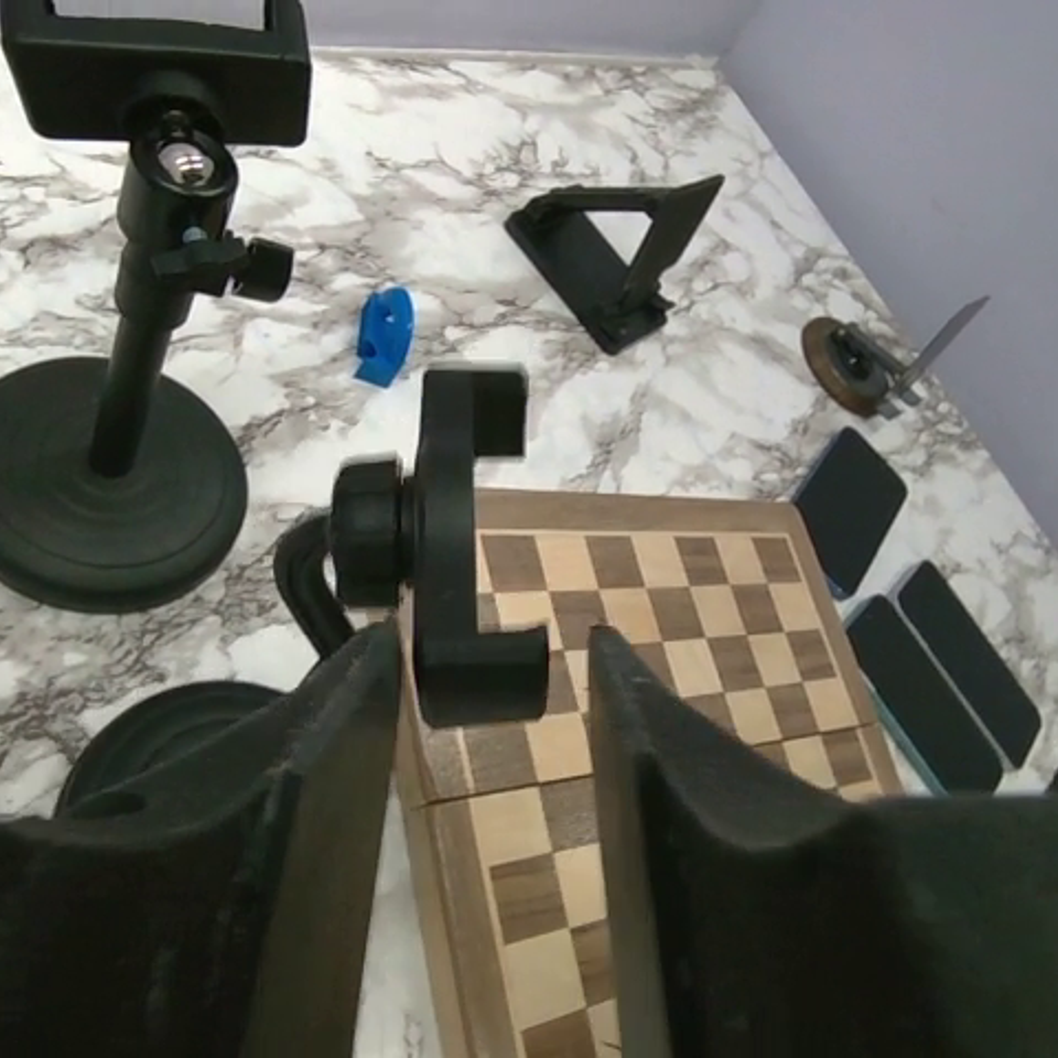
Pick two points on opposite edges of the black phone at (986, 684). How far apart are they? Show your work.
Actual size ≈ 14.5 cm
Edges: (908, 575), (1030, 745)
Size in pixels = sqrt((1030 - 908)^2 + (745 - 575)^2) = 209 px
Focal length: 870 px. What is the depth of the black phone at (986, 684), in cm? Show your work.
Distance from the camera = focal length * actual size / size in pixels = 870 * 14.5 / 209 = 60.4 cm
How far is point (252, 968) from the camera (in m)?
0.068
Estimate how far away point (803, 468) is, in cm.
61.4
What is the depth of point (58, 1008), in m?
0.047
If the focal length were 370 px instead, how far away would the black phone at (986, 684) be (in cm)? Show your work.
Distance from the camera = focal length * actual size / size in pixels = 370 * 14.5 / 209 = 25.7 cm
